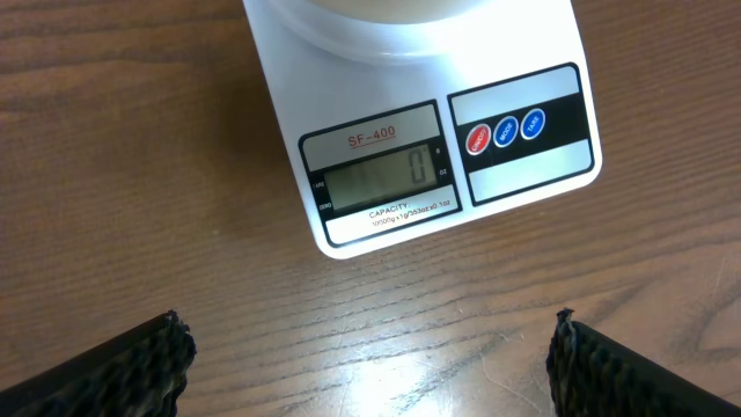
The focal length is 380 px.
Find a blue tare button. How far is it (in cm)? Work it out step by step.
Pixel: (534, 122)
Endpoints: (533, 109), (533, 138)
Apparent size = 138 - 109 = 29 px
True size ≈ 1.4 cm
Distance = focal length × true size / apparent size = 380 × 1.4 / 29 = 18.3 cm
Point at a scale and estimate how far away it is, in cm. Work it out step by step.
Pixel: (435, 110)
Endpoints: (282, 133), (582, 47)
Apparent size = √((582 - 282)² + (133 - 47)²) = 312 px
True size ≈ 15.2 cm
Distance = focal length × true size / apparent size = 380 × 15.2 / 312 = 18.5 cm
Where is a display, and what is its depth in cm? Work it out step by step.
Pixel: (387, 177)
Endpoints: (328, 193), (432, 164)
Apparent size = √((432 - 328)² + (193 - 164)²) = 108 px
True size ≈ 5.2 cm
Distance = focal length × true size / apparent size = 380 × 5.2 / 108 = 18.3 cm
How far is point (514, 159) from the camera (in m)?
0.186
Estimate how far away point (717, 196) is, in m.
0.213
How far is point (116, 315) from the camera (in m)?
0.188
